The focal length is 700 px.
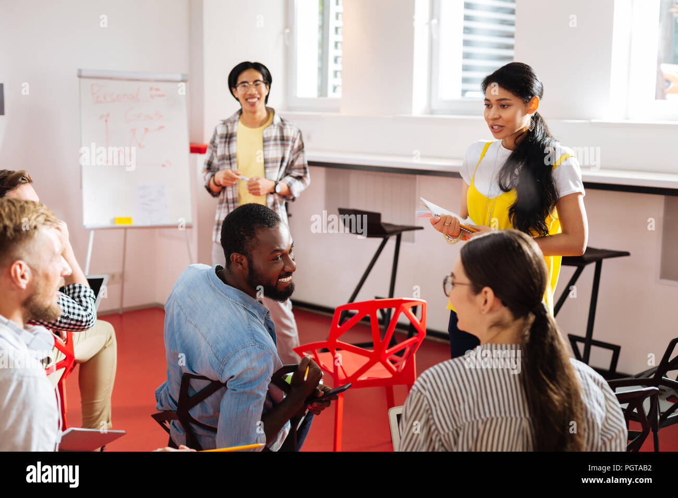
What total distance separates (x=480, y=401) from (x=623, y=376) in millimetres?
2778

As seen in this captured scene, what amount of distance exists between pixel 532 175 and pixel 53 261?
137cm

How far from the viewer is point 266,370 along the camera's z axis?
5.24 ft

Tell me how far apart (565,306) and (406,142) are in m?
1.46

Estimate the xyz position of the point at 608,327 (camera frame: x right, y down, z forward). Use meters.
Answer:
(1.42, 0.42, 3.68)

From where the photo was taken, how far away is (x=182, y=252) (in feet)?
16.1

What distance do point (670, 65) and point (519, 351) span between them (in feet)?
9.95

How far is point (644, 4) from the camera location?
11.8 feet

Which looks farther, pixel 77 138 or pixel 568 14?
pixel 77 138

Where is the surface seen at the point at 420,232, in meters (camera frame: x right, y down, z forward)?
(0.52, -0.10, 4.45)

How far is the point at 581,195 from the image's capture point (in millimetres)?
2100

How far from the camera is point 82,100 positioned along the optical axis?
4203mm

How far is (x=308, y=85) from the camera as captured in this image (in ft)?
17.9

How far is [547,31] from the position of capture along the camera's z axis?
3.82m

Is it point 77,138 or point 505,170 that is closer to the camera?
point 505,170

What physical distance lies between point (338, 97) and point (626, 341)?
2.72 m

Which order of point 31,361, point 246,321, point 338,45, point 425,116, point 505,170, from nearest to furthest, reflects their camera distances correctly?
point 31,361 < point 246,321 < point 505,170 < point 425,116 < point 338,45

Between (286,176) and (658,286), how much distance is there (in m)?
1.98

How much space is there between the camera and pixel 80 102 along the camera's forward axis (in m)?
4.19

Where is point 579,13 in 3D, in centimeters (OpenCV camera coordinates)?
(128, -125, 369)

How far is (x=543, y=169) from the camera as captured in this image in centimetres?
210

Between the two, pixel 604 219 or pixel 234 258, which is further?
pixel 604 219

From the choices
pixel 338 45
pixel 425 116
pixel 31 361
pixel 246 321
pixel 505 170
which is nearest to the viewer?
pixel 31 361
